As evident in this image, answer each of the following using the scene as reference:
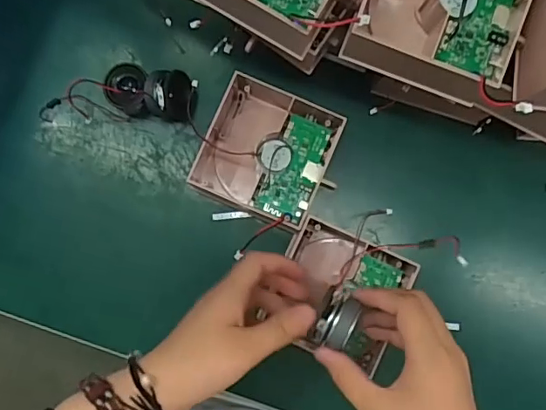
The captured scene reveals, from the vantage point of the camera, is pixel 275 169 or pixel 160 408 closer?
pixel 160 408

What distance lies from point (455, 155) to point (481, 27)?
17.0 cm

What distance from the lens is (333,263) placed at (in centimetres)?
45.5

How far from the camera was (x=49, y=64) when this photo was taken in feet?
1.529

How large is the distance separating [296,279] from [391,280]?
103 mm

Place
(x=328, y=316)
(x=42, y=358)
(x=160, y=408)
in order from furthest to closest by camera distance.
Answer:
(x=42, y=358) > (x=328, y=316) > (x=160, y=408)

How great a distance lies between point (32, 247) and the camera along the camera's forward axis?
1.525ft

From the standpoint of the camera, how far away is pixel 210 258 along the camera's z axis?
468 mm

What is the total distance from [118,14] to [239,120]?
141mm

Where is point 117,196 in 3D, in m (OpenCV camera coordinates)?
(-0.138, -0.007, 0.462)

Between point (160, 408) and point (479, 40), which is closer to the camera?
point (160, 408)

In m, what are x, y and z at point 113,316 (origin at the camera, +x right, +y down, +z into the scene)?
(-0.142, 0.099, 0.463)

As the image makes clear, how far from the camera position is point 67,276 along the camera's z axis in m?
0.463

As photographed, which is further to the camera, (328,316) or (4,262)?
(4,262)

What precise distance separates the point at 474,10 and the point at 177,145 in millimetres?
261

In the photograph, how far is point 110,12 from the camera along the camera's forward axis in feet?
1.496

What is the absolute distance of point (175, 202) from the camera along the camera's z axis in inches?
18.23

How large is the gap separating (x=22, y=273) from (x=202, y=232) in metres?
0.162

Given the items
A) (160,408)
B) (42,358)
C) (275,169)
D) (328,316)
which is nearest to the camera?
(160,408)

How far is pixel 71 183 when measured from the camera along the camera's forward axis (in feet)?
1.524

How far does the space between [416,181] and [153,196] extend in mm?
248

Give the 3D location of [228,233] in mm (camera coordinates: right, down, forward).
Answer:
(-40, 25, 463)

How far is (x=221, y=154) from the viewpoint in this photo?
1.482 ft
